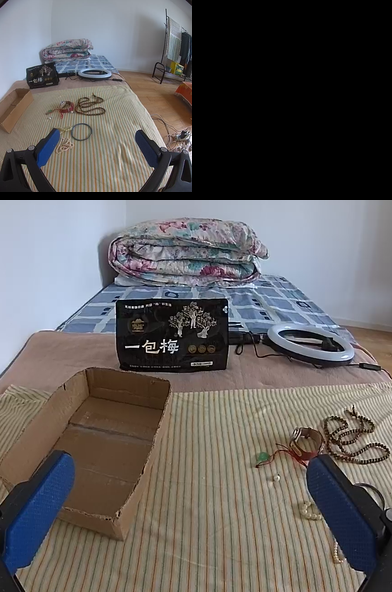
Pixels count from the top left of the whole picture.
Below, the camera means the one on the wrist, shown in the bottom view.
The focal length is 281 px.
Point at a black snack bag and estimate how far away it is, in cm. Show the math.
Location: (173, 336)
Edges: (115, 336), (229, 335)
Apparent size = √((229 - 115)² + (336 - 335)²) = 114 px
Real size ≈ 23.8 cm
Distance from the camera = focal length × real size / apparent size = 281 × 23.8 / 114 = 58.7 cm
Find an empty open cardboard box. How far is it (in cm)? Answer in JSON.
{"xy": [97, 447], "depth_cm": 39.4}
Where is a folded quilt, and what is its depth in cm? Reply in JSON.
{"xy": [187, 255], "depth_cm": 122.2}
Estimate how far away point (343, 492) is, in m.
0.078
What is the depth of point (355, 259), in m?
1.592
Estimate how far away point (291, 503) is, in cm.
32.5
